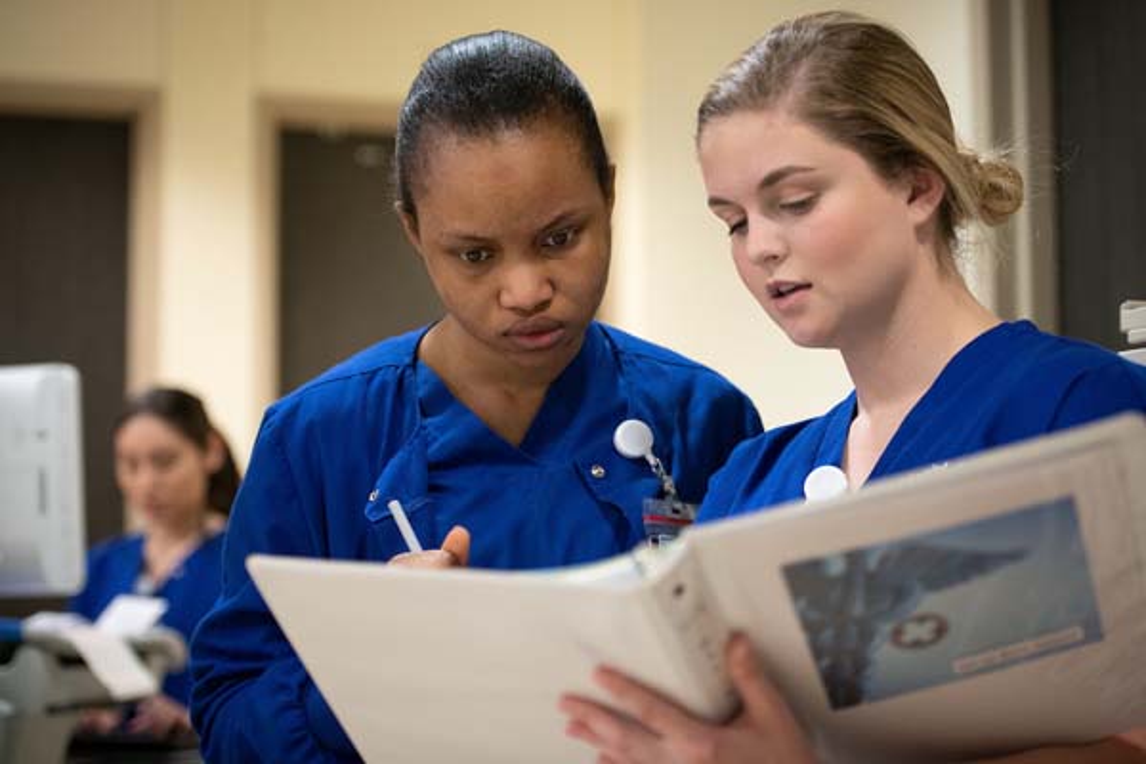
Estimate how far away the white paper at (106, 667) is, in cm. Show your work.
Opposite edges: (80, 624), (143, 698)
True size ~ 18.4 cm
Apparent size = sqrt((143 - 80)**2 + (698 - 624)**2) = 97 px
Focal length ~ 1510 px
Distance from the camera = focal length * true size / apparent size = 1510 * 18.4 / 97 = 286.4 cm
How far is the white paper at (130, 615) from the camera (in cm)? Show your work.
Opposite edges: (99, 616), (162, 616)
True size ~ 15.9 cm
Apparent size = 162 - 99 = 63 px
Distance from the camera = focal length * true size / apparent size = 1510 * 15.9 / 63 = 381.1 cm
